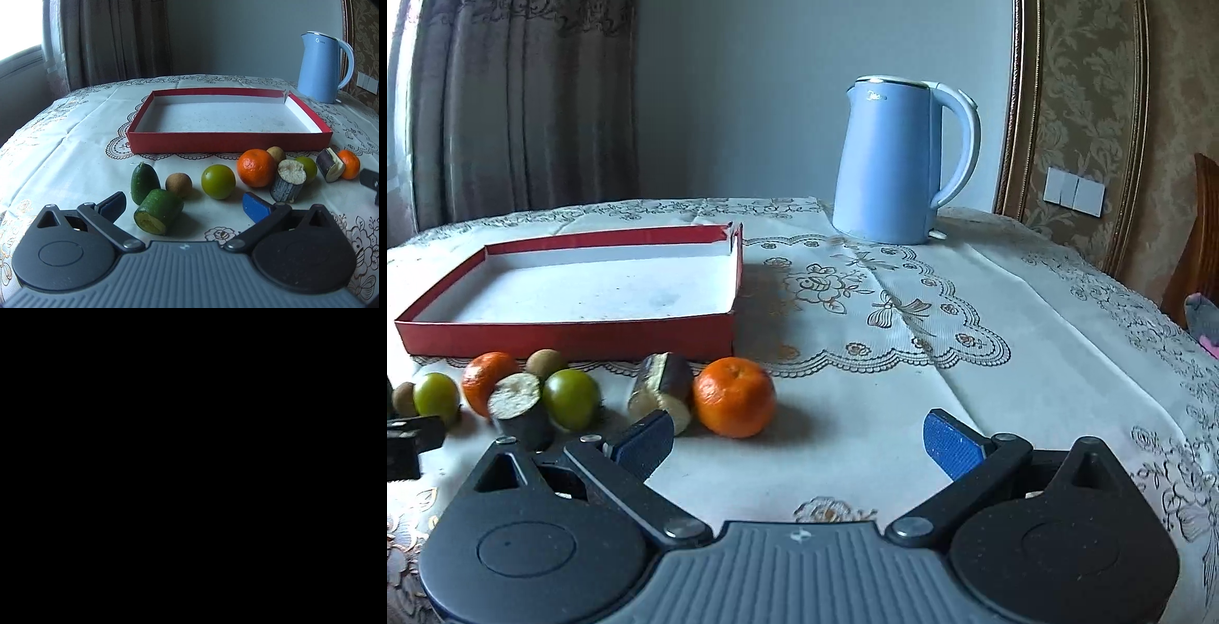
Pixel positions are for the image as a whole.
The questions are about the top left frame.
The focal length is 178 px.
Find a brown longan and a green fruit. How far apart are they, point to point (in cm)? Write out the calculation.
Brown longan: at (178, 185), depth ≈ 16.7 cm
Green fruit: at (218, 181), depth ≈ 15.8 cm
Gap in the image plane ≈ 3.7 cm
Depth gap = 16.7 − 15.8 = 0.9 cm
Distance = √(gap in the image plane² + depth gap²) = √(3.7² + 0.9²) = 3.8 cm
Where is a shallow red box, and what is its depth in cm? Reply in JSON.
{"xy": [227, 141], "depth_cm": 21.7}
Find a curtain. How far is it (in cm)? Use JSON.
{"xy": [106, 40], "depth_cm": 71.5}
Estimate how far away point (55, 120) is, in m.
0.375
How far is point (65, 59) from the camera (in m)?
0.568
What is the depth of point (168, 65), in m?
1.265
